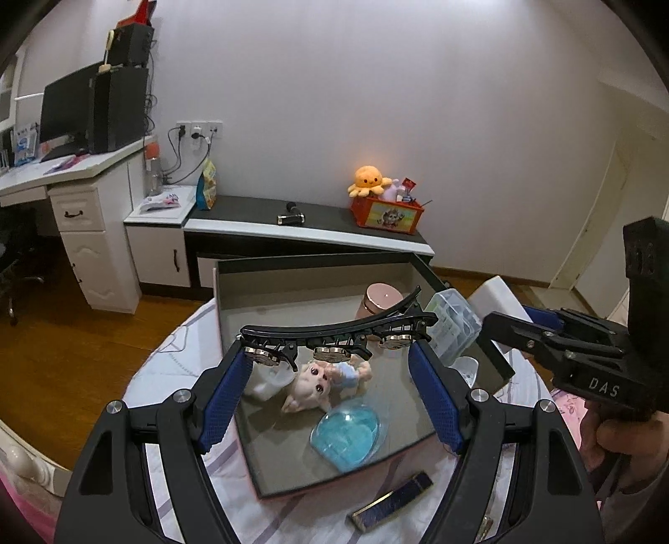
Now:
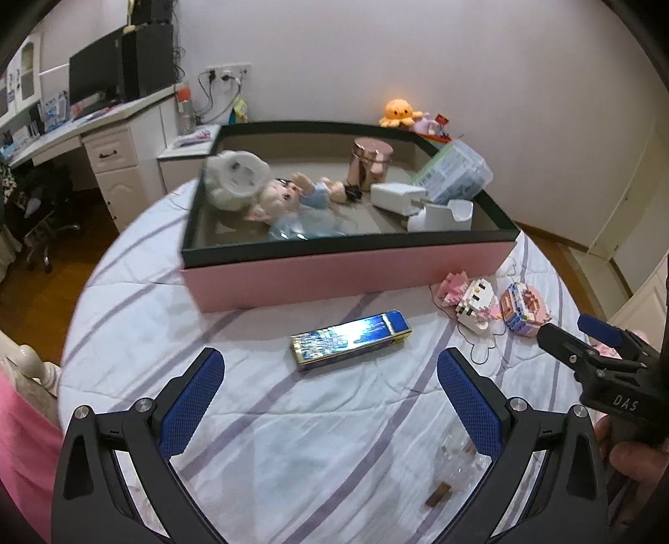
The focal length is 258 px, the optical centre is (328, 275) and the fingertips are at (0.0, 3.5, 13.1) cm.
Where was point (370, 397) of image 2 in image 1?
[409, 534]
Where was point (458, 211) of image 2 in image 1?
[465, 369]
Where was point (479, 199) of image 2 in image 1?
[481, 344]
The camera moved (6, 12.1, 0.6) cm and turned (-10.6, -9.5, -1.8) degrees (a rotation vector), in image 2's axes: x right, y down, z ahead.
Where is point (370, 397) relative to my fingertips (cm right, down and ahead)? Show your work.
In image 1: (409, 534)
Lens distortion: too large to triangulate
Estimated depth ≈ 14.5 cm
Right of the camera ≈ 2.6 cm
Down from the camera ≈ 7.5 cm
Offset = (right, down, depth) - fingertips = (2.6, 7.5, 14.5) - (0.0, 3.5, 13.1) = (2.6, 4.0, 1.4) cm
Would the fingertips close on that exact spot? no
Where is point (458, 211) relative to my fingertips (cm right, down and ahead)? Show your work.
In image 1: (465, 369)
Lens distortion: too large to triangulate
Estimated depth ≈ 21.1 cm
Right of the camera ≈ 12.0 cm
Down from the camera ≈ -5.8 cm
Offset = (right, down, depth) - fingertips = (12.0, -5.8, 21.1) - (0.0, 3.5, 13.1) = (12.0, -9.3, 8.0) cm
Would the fingertips close on that exact spot? no
